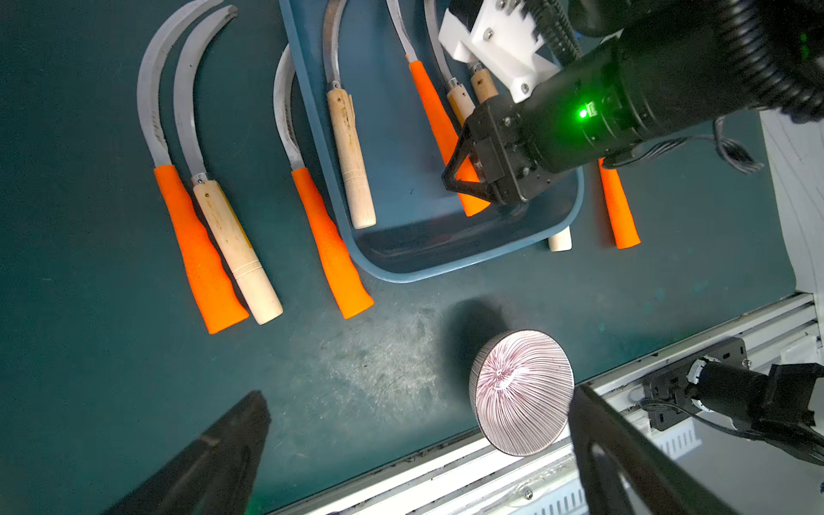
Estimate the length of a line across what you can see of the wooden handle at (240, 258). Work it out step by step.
True size ~ 12.7 cm
Opposite edges: (203, 183), (271, 319)
Size in pixels = sqrt((271 - 203)**2 + (319 - 183)**2) = 152 px
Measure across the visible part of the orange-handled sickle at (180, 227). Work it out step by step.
True size ~ 14.3 cm
Opposite edges: (154, 173), (229, 326)
Size in pixels = sqrt((229 - 154)**2 + (326 - 173)**2) = 170 px
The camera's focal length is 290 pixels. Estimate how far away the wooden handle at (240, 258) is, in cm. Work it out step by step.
Distance from the camera = focal length * true size / size in pixels = 290 * 12.7 / 152 = 24.2 cm
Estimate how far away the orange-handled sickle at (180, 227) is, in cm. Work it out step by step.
Distance from the camera = focal length * true size / size in pixels = 290 * 14.3 / 170 = 24.4 cm
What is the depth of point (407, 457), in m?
0.308
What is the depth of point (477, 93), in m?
0.331
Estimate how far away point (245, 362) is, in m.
0.272
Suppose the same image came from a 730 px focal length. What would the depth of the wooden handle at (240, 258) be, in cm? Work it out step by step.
Distance from the camera = focal length * true size / size in pixels = 730 * 12.7 / 152 = 61.0 cm
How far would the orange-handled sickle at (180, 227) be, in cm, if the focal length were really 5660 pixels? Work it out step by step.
Distance from the camera = focal length * true size / size in pixels = 5660 * 14.3 / 170 = 476.1 cm
